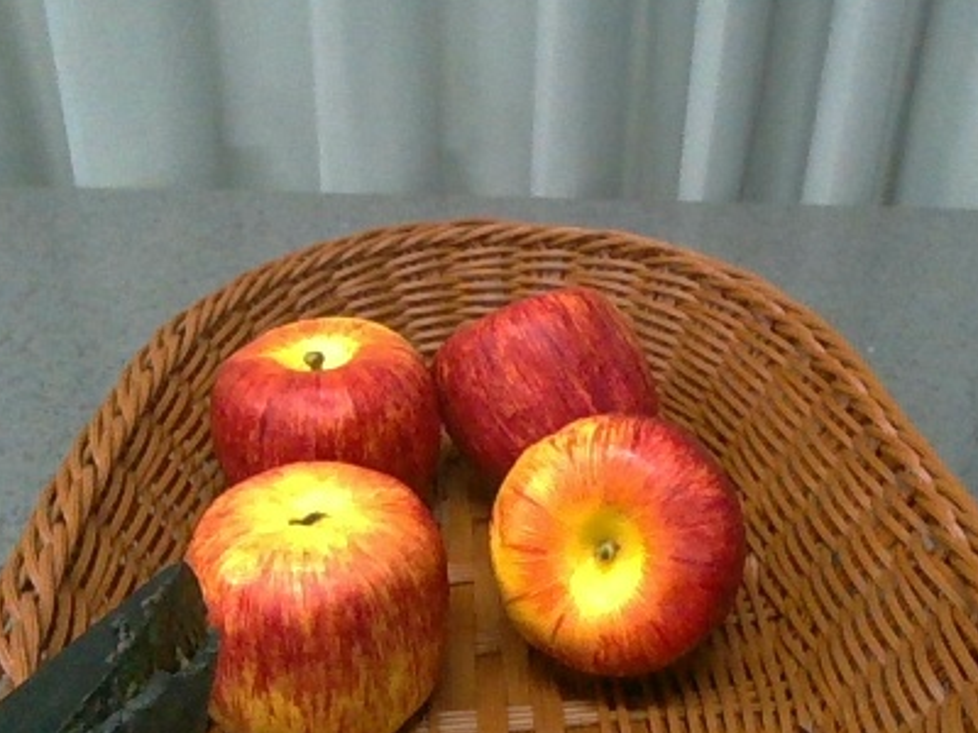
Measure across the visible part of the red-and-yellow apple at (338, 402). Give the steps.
Actual size ≈ 6.8 cm
Endpoints: (211, 395), (435, 409)
Size in the image = √((435 − 211)² + (409 − 395)²) = 224 px
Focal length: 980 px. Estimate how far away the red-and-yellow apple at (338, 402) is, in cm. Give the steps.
Distance from the camera = focal length × actual size / size in the image = 980 × 6.8 / 224 = 29.8 cm
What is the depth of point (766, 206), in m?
0.647
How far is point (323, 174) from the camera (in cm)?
64.9
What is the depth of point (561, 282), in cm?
41.0
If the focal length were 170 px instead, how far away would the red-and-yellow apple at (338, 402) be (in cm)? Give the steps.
Distance from the camera = focal length × actual size / size in the image = 170 × 6.8 / 224 = 5.2 cm
